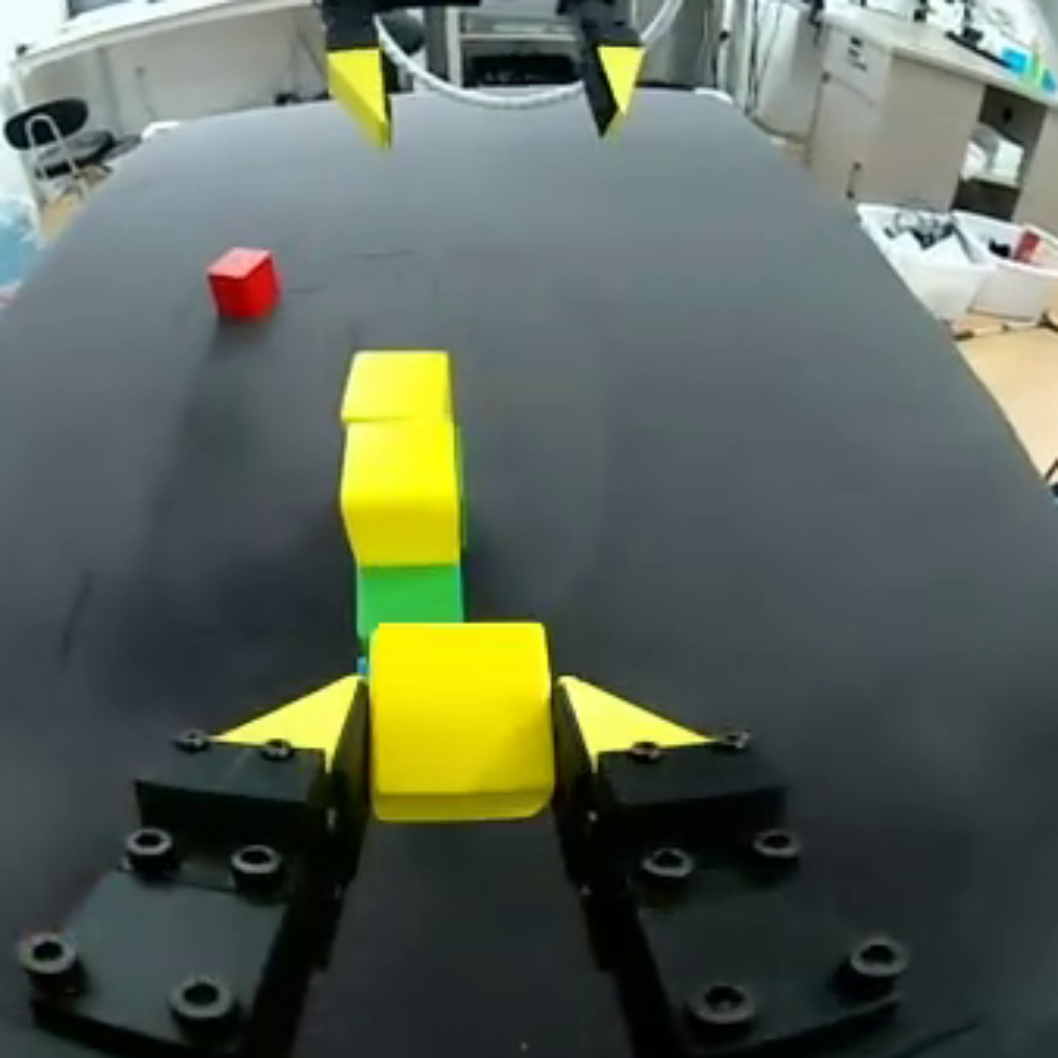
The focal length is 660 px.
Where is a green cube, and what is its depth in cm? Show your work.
Position in the image: (424, 596)
Edges: (357, 605), (460, 602)
Size in the image = √((460 − 357)² + (605 − 602)²) = 103 px
Physical size ≈ 2.9 cm
Distance from the camera = focal length × physical size / size in the image = 660 × 2.9 / 103 = 18.6 cm
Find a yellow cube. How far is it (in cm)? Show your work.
Position in the image: (399, 483)
Edges: (397, 424), (403, 565)
Size in the image = √((403 − 397)² + (565 − 424)²) = 141 px
Physical size ≈ 4.0 cm
Distance from the camera = focal length × physical size / size in the image = 660 × 4.0 / 141 = 18.7 cm
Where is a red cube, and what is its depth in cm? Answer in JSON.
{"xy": [245, 283], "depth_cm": 36.6}
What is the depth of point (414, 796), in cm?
9.5
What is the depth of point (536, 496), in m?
0.28
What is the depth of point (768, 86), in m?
2.03
